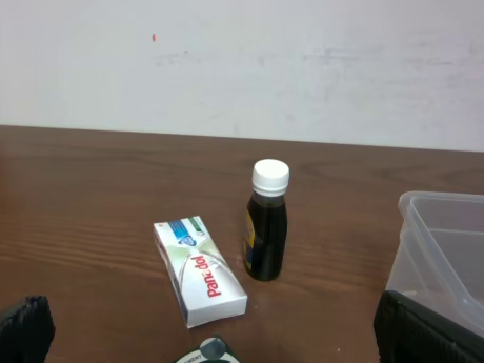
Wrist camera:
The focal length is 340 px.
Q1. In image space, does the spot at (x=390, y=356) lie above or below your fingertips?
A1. below

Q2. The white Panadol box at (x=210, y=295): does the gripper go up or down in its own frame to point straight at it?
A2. down

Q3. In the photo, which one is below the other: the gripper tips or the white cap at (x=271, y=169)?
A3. the gripper tips

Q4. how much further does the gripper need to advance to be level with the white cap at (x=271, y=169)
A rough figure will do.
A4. 19 centimetres

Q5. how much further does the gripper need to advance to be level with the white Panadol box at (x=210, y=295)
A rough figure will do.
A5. 14 centimetres

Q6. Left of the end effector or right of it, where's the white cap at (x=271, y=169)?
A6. right

